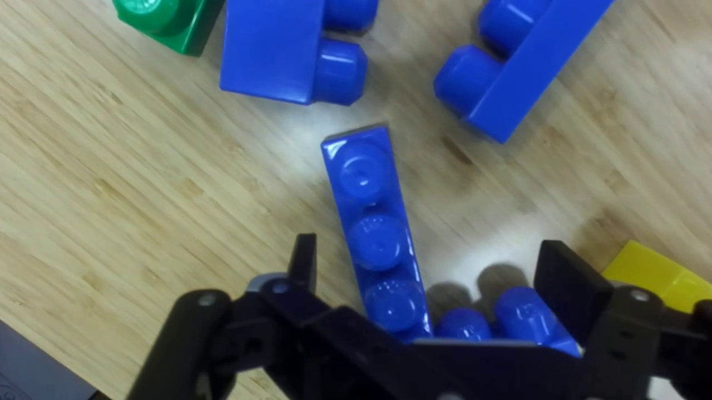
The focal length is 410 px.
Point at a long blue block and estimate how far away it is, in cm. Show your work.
Pixel: (380, 240)
Edges: (347, 244), (409, 230)
Size in the image = √((409 - 347)² + (244 - 230)²) = 64 px
True size ≈ 2.8 cm
Depth = focal length × true size / size in the image = 410 × 2.8 / 64 = 17.9 cm
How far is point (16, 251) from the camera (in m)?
0.21
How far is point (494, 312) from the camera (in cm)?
20.6
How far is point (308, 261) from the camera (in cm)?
13.2
